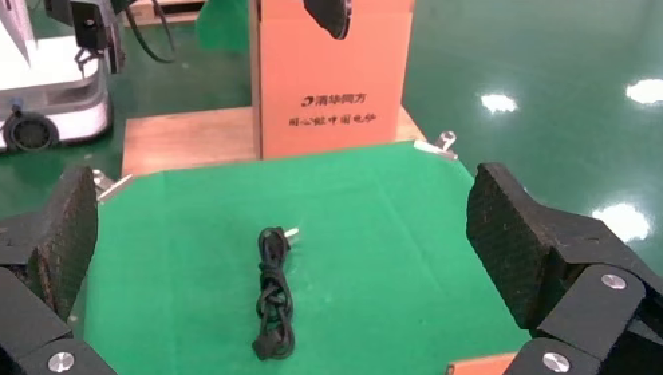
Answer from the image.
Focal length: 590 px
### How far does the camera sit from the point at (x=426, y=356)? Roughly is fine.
Approximately 69 cm.

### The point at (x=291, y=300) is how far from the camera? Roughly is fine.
Approximately 73 cm.

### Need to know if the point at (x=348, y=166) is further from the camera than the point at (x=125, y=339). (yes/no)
Yes.

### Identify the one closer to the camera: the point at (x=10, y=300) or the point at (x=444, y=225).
The point at (x=10, y=300).

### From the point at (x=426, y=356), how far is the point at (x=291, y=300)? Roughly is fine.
Approximately 17 cm.

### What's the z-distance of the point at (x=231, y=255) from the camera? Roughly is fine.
Approximately 79 cm.

